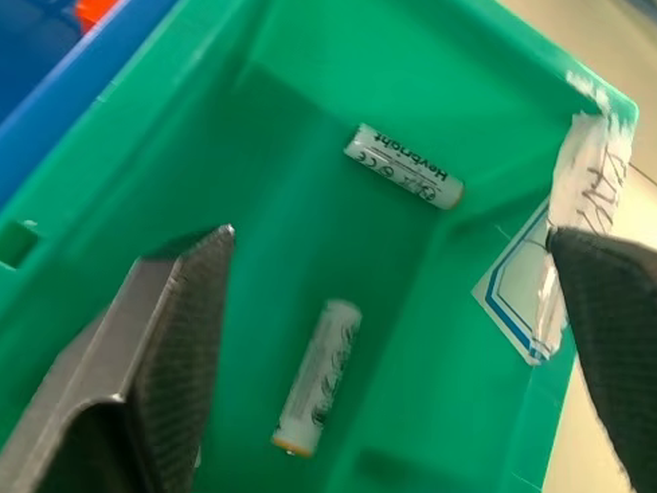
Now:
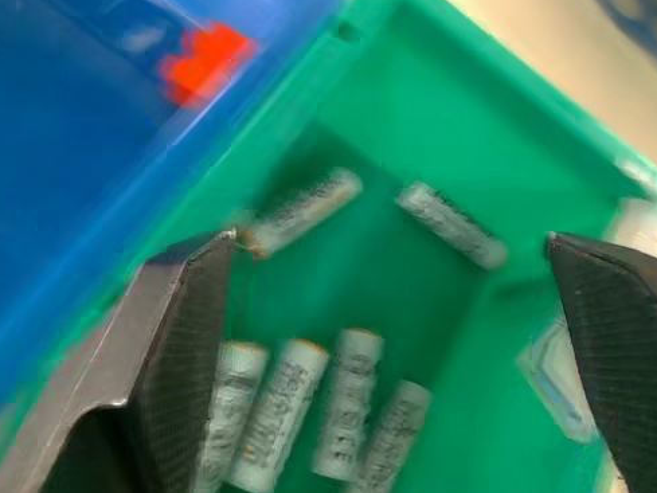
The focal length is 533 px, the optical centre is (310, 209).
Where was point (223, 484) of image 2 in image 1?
hidden
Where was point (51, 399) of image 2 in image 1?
on the gripper
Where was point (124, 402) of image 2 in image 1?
on the gripper
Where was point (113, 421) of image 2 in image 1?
on the gripper
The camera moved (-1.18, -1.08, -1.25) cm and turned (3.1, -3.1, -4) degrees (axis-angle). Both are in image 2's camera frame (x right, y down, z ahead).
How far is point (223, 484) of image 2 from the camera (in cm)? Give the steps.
Match in image 1: hidden, so can't triangulate
Estimated depth ≈ 17.6 cm
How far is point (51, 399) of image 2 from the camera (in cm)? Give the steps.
Match in image 1: it moves with the camera, so can't triangulate
Estimated depth ≈ 5.8 cm
